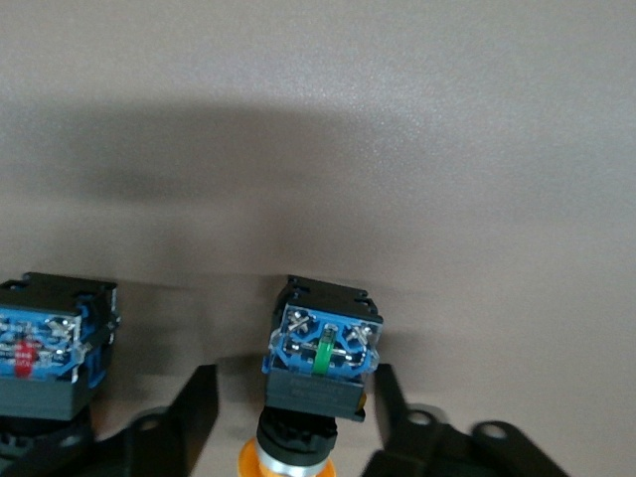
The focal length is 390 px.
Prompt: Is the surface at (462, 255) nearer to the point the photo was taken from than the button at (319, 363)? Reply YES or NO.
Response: NO.

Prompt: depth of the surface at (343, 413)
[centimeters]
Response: Approximately 13.3 cm.

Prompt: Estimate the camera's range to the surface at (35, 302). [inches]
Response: Approximately 4.9 in.

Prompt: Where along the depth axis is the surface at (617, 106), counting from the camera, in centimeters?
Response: Approximately 14.1 cm.

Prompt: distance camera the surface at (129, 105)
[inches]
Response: Approximately 5.1 in.

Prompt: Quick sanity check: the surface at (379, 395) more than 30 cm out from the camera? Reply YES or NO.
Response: NO.

